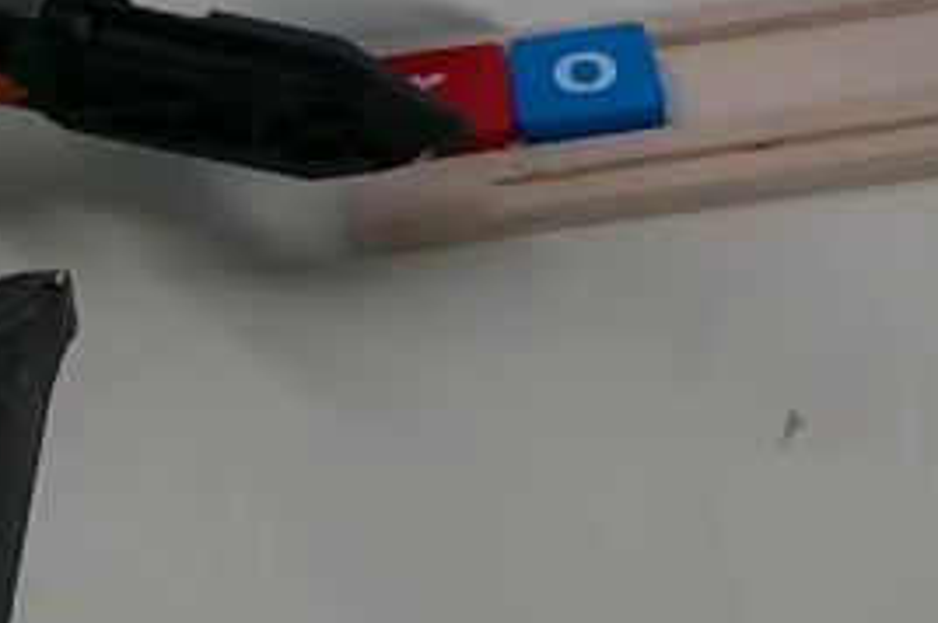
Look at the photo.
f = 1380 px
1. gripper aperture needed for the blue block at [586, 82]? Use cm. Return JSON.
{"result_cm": 3}
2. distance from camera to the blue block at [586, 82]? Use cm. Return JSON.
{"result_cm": 29}
